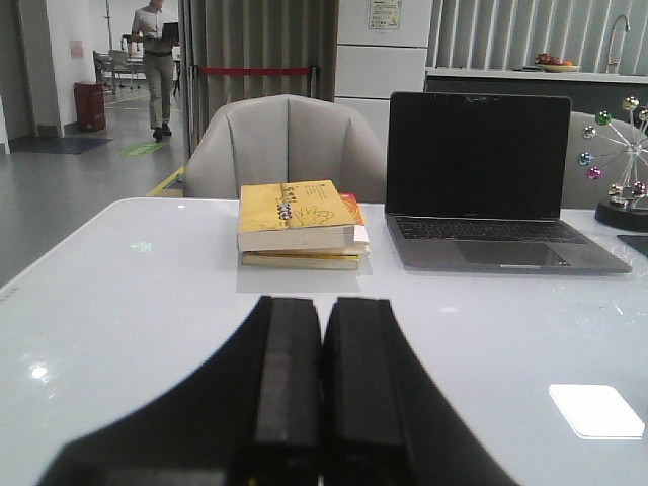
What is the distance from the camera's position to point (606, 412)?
0.41 metres

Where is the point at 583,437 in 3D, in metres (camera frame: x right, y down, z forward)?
(0.195, 0.164, 0.378)

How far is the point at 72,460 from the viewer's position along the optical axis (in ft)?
0.20

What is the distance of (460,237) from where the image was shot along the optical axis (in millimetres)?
756

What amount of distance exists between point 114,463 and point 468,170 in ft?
2.74

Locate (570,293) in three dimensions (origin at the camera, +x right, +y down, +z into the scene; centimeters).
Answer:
(29.9, 8.8, 60.9)

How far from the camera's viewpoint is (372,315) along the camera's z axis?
4.22 inches

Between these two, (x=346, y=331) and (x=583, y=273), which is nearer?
(x=346, y=331)

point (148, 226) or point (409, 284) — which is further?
point (148, 226)

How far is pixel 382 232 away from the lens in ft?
2.58

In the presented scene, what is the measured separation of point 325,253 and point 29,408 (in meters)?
0.36

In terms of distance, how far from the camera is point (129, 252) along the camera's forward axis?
69.1 centimetres

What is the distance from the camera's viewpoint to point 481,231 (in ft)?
2.57

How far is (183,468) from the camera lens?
0.06 metres

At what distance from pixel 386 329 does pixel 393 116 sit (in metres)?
0.75

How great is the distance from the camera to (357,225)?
0.70 m

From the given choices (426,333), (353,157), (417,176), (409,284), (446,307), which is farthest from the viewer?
(353,157)

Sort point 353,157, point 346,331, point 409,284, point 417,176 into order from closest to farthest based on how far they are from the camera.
point 346,331, point 409,284, point 417,176, point 353,157

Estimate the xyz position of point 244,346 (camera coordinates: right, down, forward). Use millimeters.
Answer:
(-15, 24, 94)

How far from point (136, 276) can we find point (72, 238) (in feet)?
0.59

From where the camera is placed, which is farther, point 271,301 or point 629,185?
point 629,185

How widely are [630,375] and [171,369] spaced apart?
41.4 cm

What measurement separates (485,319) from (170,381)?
0.33 metres
